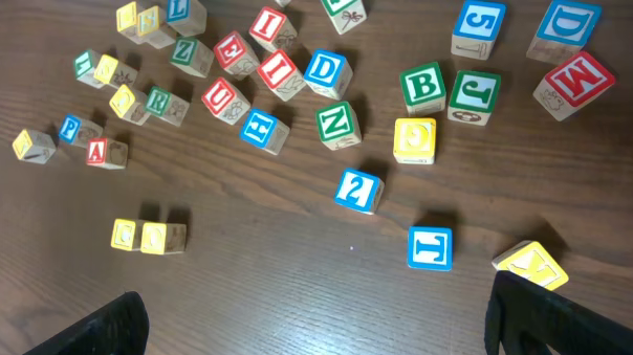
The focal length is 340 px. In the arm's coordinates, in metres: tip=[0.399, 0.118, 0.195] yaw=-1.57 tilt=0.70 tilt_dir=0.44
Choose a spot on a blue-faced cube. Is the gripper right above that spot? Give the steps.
Blue-faced cube: at (430, 240)
Going straight down, the gripper lands at: (390, 274)
Error right in the image ≈ 0.033 m
Error up in the image ≈ 0.027 m
Image right, in the arm's axes = (cos(yaw), sin(yaw)) = (cos(-1.57), sin(-1.57)) = (0.001, -1.000)
Image up, in the arm's axes = (-sin(yaw), cos(yaw)) = (1.000, 0.001)
Move = error right · image right + error up · image up = 0.033 · (0.001, -1.000) + 0.027 · (1.000, 0.001) = (0.027, -0.033) m
Goal = tip + move = (0.399, 0.118) + (0.027, -0.033) = (0.426, 0.085) m
Distance to move = √(0.027² + (-0.033)²) = 0.043 m
Lined up (within 0.02 m)? 0.043 ≥ 0.02, so no
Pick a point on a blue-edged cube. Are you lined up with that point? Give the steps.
Blue-edged cube: at (264, 132)
Going straight down, the gripper lands at: (390, 274)
Error right in the image ≈ -0.102 m
Error up in the image ≈ 0.123 m
Image right, in the arm's axes = (cos(yaw), sin(yaw)) = (cos(-1.57), sin(-1.57)) = (0.001, -1.000)
Image up, in the arm's axes = (-sin(yaw), cos(yaw)) = (1.000, 0.001)
Move = error right · image right + error up · image up = -0.102 · (0.001, -1.000) + 0.123 · (1.000, 0.001) = (0.123, 0.102) m
Goal = tip + move = (0.399, 0.118) + (0.123, 0.102) = (0.522, 0.220) m
Distance to move = √(0.123² + 0.102²) = 0.160 m
Lined up (within 0.02 m)? 0.160 ≥ 0.02, so no
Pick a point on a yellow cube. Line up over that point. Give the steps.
Yellow cube: at (416, 130)
Going straight down, the gripper lands at: (390, 274)
Error right in the image ≈ 0.028 m
Error up in the image ≈ 0.110 m
Image right, in the arm's axes = (cos(yaw), sin(yaw)) = (cos(-1.57), sin(-1.57)) = (0.001, -1.000)
Image up, in the arm's axes = (-sin(yaw), cos(yaw)) = (1.000, 0.001)
Move = error right · image right + error up · image up = 0.028 · (0.001, -1.000) + 0.110 · (1.000, 0.001) = (0.110, -0.028) m
Goal = tip + move = (0.399, 0.118) + (0.110, -0.028) = (0.509, 0.090) m
Distance to move = √(0.110² + (-0.028)²) = 0.114 m
Lined up before moving (within 0.02 m)? 0.114 ≥ 0.02, so no
